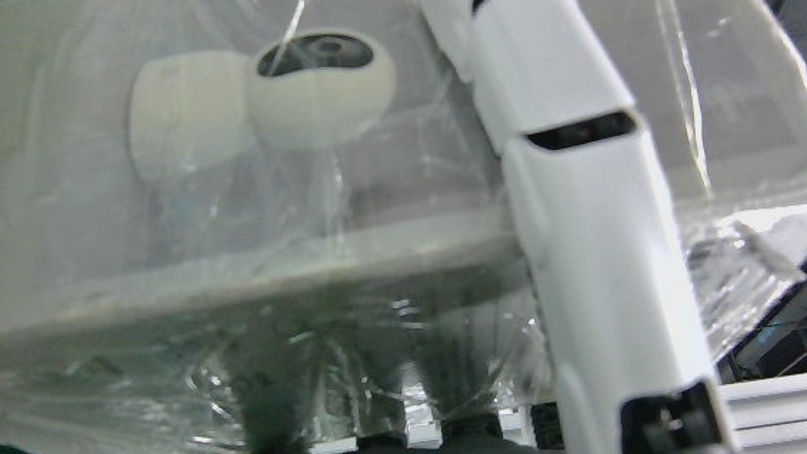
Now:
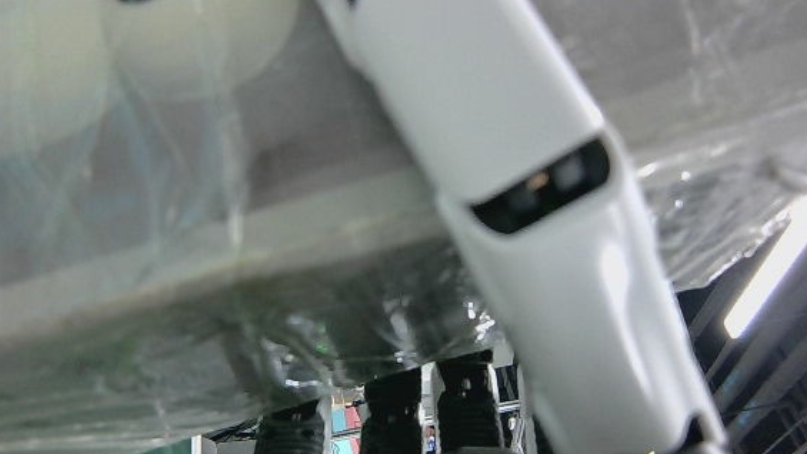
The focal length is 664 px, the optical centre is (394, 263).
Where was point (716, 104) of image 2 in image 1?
moved
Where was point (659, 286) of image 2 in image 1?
moved
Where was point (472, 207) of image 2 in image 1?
moved
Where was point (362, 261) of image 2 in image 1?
moved
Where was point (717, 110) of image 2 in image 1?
moved
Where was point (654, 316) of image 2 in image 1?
moved
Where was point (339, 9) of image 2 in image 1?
moved
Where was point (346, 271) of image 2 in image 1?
moved
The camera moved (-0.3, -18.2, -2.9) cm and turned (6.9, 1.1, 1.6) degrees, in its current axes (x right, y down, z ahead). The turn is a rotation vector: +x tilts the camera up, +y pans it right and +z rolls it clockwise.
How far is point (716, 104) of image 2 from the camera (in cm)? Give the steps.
Same point in image 1: it moved, so can't triangulate
Depth by eye ≈ 9.4 cm
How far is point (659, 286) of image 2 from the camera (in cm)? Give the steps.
Same point in image 1: it moved, so can't triangulate
Depth by eye ≈ 8.1 cm
